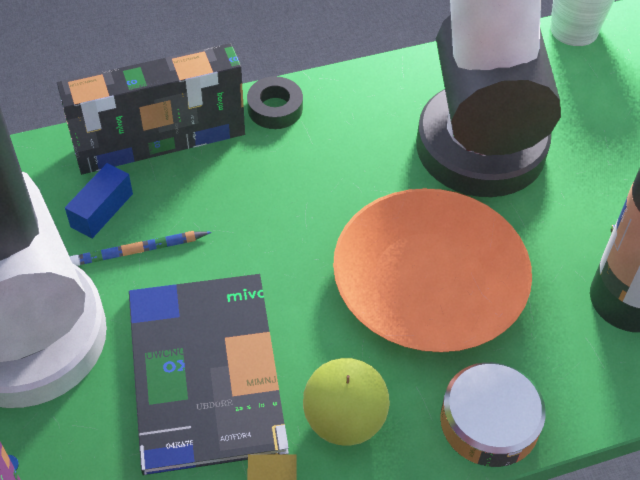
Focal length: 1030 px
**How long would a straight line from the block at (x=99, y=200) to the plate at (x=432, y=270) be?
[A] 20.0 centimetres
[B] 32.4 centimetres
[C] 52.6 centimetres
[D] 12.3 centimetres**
B

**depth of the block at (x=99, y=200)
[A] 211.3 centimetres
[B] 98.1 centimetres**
B

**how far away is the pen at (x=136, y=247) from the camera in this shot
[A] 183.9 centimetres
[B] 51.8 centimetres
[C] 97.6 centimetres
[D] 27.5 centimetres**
C

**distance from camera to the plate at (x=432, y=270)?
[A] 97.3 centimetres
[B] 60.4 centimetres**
A

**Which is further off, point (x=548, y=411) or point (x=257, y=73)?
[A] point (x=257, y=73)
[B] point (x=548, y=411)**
A

